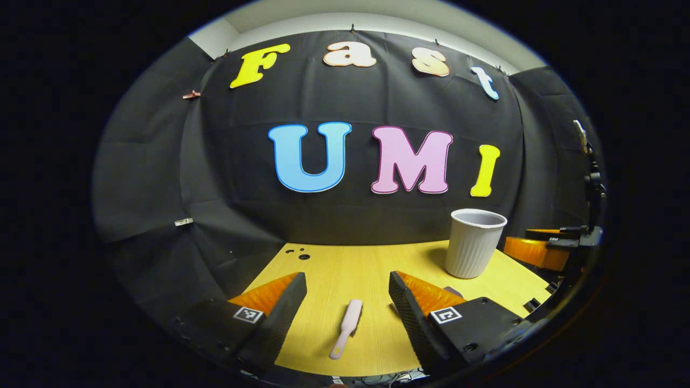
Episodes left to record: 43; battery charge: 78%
> Depth reading at the spot at column 283, row 167? I need it in inches. Answer in a sentence.
From the lens, the spot at column 283, row 167 is about 26 in away.
> the depth at the spot at column 372, row 264? I need it in inches. Answer in a sentence.
Along the camera's viewing axis, the spot at column 372, row 264 is 25 in out.
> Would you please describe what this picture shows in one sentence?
A fisheye view shows a two-fingered gripper over a light wooden table with a pale pink handled object and a grey ribbed cup on it, in front of a black cloth backdrop with colourful letters spelling "Fast UMI".
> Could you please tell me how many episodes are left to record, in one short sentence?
There are 43 episodes left to record.
> how far is it the spot at column 283, row 167 to the spot at column 372, row 264
I need it in inches. Answer in a sentence.
The 3D distance between the spot at column 283, row 167 and the spot at column 372, row 264 comes to 22 in.
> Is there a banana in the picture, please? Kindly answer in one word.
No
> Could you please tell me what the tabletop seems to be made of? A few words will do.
Light-coloured wood
